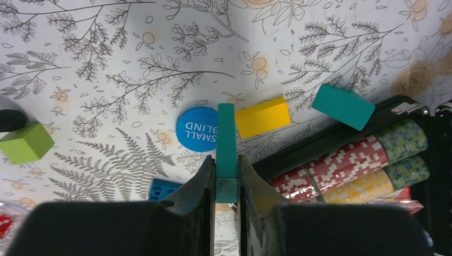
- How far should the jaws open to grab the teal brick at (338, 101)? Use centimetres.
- Roughly 2.9 centimetres.
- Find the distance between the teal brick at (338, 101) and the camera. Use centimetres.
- The camera is 21.3 centimetres from the teal brick at (338, 101).
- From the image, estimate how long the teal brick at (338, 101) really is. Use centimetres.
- My estimate is 5.0 centimetres.
